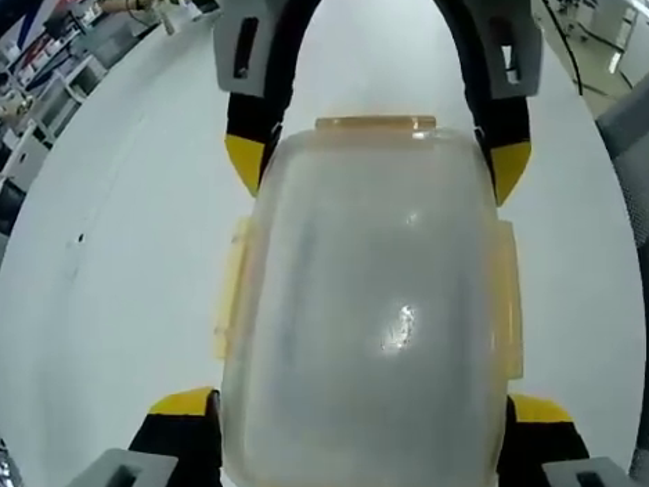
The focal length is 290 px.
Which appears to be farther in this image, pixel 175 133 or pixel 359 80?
pixel 175 133

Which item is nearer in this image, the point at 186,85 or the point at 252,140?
the point at 252,140

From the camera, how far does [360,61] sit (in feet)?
0.951

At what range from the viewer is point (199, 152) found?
279mm

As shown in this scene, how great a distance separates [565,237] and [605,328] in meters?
0.075

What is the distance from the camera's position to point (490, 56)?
0.075 m

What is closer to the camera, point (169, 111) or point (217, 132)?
point (217, 132)

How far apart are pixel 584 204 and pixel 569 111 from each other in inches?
5.04

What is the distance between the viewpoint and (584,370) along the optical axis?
0.388 ft

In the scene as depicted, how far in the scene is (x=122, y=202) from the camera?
287mm

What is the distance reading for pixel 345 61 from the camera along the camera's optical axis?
0.972ft

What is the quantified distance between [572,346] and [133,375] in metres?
0.333

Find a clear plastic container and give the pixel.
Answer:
(368, 321)

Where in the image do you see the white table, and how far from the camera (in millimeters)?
(119, 251), 254 millimeters

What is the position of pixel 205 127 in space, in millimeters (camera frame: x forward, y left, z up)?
(298, 139, 131)

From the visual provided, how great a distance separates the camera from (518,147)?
0.099 m

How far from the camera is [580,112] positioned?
201mm

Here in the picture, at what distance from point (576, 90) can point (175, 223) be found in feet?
1.521

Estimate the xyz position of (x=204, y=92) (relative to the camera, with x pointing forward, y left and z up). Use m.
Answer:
(0.343, 0.173, 0.209)
